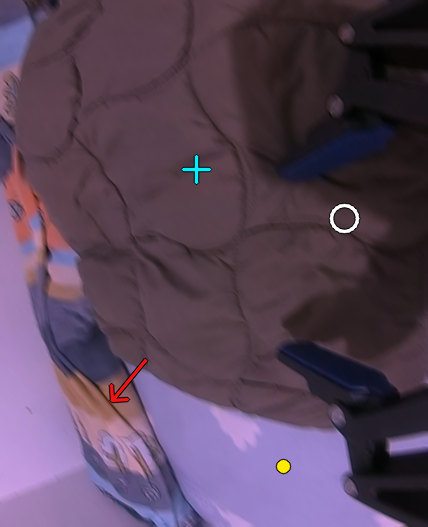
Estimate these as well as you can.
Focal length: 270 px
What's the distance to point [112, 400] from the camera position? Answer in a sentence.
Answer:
Measured from the camera, point [112, 400] is 47.6 cm away.
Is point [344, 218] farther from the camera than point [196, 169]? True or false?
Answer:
false
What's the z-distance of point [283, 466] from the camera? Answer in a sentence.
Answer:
The estimated depth of point [283, 466] from the camera is 27.0 cm.
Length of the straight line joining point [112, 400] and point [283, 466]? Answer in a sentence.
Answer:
The real-world distance between point [112, 400] and point [283, 466] is approximately 36.1 cm.
